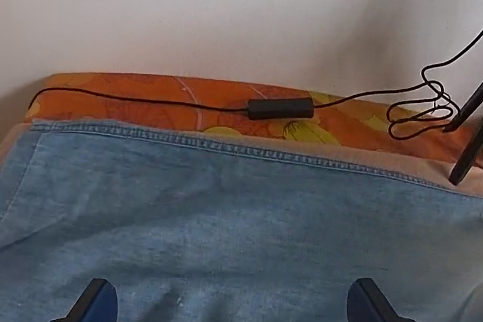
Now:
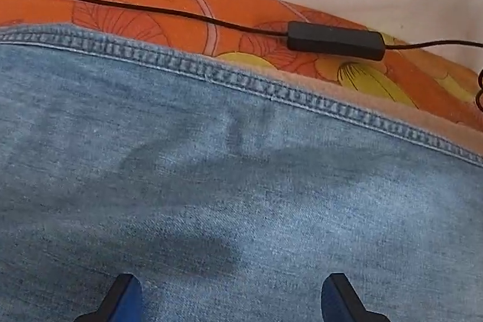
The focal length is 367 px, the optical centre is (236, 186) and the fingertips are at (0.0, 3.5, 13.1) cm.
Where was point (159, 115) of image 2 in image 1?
[173, 170]
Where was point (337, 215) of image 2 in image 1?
[276, 214]
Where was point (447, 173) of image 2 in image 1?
[356, 184]
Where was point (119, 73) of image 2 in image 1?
[146, 148]
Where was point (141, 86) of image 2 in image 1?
[160, 155]
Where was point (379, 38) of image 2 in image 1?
[310, 102]
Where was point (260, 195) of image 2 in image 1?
[232, 207]
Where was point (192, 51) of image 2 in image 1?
[188, 129]
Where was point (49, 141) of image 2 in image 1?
[111, 190]
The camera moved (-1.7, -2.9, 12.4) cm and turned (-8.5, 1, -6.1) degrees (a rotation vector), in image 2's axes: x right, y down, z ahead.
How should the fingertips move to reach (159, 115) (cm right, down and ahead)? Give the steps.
Match in image 1: (173, 170)
Lens distortion: too large to triangulate
Estimated depth ≈ 16.1 cm
Right of the camera = (x - centre x) · depth / focal length = (159 - 236) · 16.1 / 367 = -3.4 cm
Down from the camera = (y - centre y) · depth / focal length = (115 - 186) · 16.1 / 367 = -3.1 cm
Offset = (right, down, depth) - fingertips = (-3.4, -3.1, 16.1) - (0.0, 3.5, 13.1) = (-3.4, -6.6, 3.0) cm
Between the fingers? no
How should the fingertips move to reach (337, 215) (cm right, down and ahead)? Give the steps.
Match in image 1: (276, 214)
Lens distortion: small
Without the rotation = (276, 214) rotated by (8.5, -1, 6.1) degrees = (269, 163)
Shift in x = 269 - 337 = -68 px
Pixels from centre = 269 - 236 = 33 px
Depth = (focal length · move right - pixels from centre · move ahead) / shift = (367 · (-1.7) - 33 · 12.4) / (-68) = (-623.9 - 409.2) / (-68) = -1033.1 / (-68) = 15.2 cm
Right of the camera = (x - centre x) · depth / focal length = (337 - 236) · 15.2 / 367 = 4.2 cm
Down from the camera = (y - centre y) · depth / focal length = (215 - 186) · 15.2 / 367 = 1.2 cm
Offset = (right, down, depth) - fingertips = (4.2, 1.2, 15.2) - (0.0, 3.5, 13.1) = (4.2, -2.3, 2.1) cm
Between the fingers? no
